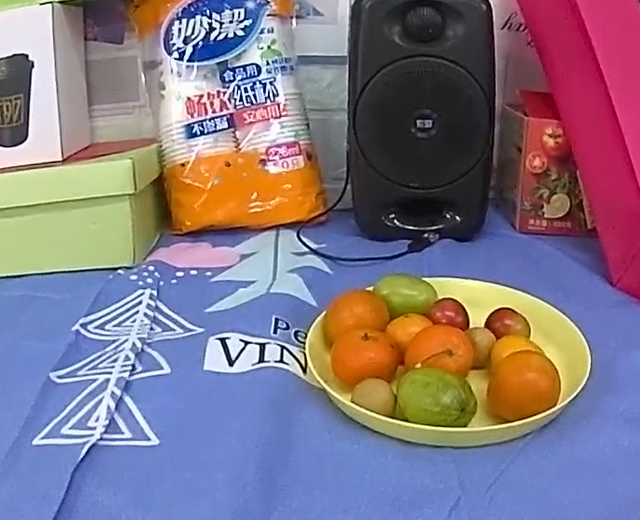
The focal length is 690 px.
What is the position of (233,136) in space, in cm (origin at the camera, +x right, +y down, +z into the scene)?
(-7.9, -11.4, 62.2)

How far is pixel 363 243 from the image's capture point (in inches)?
24.53

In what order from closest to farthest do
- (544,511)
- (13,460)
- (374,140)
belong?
1. (544,511)
2. (13,460)
3. (374,140)

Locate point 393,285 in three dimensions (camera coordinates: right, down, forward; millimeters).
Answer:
(50, 17, 473)

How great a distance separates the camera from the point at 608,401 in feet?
1.302

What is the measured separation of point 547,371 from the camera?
0.369 m

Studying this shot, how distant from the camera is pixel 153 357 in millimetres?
444

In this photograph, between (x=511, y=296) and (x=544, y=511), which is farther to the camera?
(x=511, y=296)

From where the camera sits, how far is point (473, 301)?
50.5 centimetres

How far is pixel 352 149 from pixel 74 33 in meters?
0.293

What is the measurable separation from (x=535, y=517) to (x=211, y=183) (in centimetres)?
42.3

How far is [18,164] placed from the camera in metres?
0.589

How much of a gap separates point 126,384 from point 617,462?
295 mm

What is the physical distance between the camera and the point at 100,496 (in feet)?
1.051

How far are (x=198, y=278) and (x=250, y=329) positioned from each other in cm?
11.9

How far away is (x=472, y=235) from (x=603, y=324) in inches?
6.63

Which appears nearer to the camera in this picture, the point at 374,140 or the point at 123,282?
the point at 123,282

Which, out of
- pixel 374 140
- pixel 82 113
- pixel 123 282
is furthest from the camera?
pixel 82 113

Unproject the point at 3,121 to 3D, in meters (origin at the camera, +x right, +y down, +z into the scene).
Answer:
(-0.287, -0.135, 0.578)

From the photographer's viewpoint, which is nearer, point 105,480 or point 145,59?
point 105,480

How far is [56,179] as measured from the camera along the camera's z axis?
0.550m

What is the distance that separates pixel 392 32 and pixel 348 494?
0.395m

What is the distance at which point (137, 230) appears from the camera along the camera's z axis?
576 millimetres
